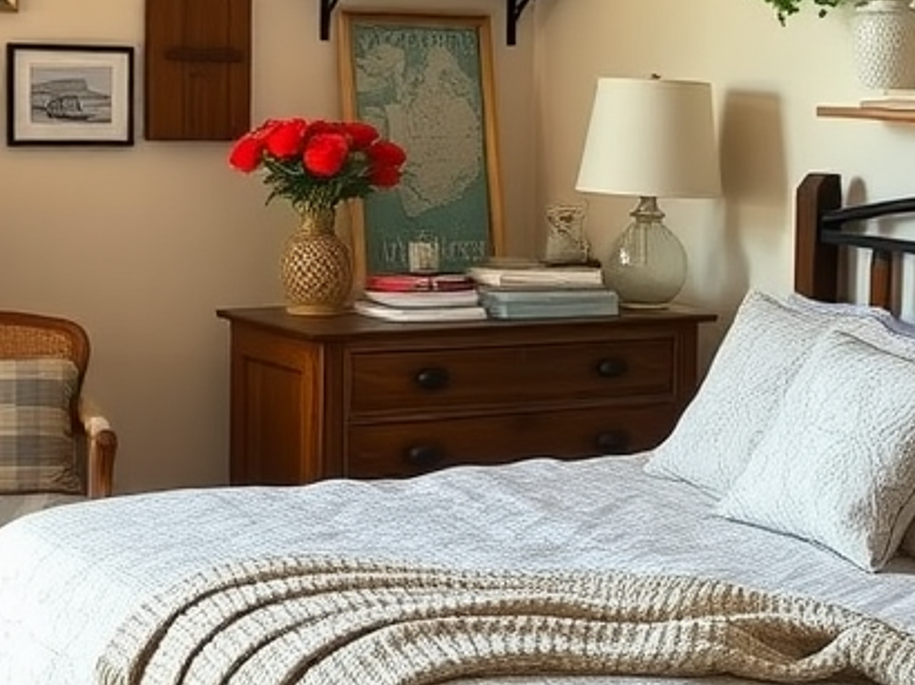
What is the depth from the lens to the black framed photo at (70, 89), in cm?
498.0
